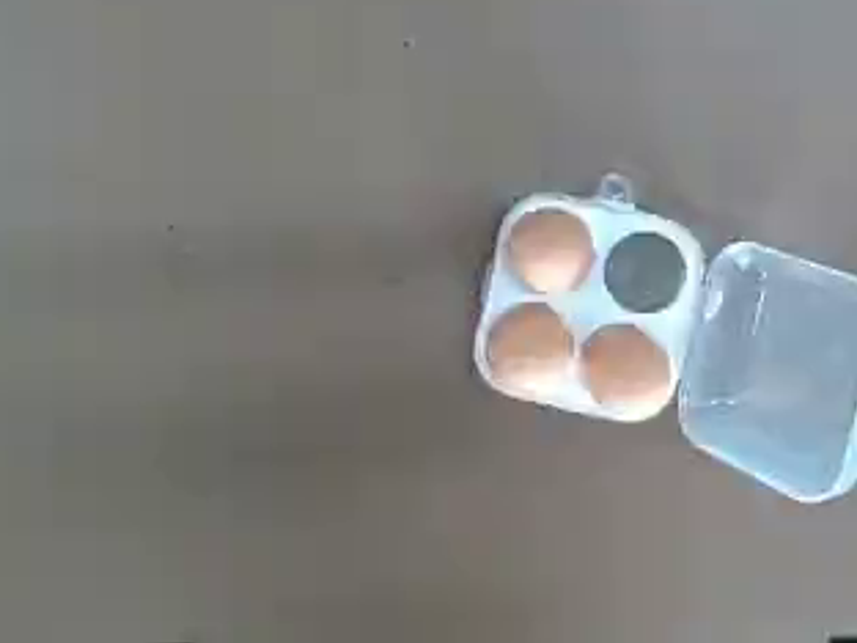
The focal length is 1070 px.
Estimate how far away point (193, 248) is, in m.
0.557
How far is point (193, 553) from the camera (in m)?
0.581
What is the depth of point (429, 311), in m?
0.558
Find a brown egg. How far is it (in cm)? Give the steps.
Location: (553, 254)
Opposite edges: (539, 209), (560, 292)
Size in the image = √((560 − 539)² + (292 − 209)²) = 86 px
Actual size ≈ 4.1 cm
Depth = focal length × actual size ÷ size in the image = 1070 × 4.1 ÷ 86 = 51.0 cm
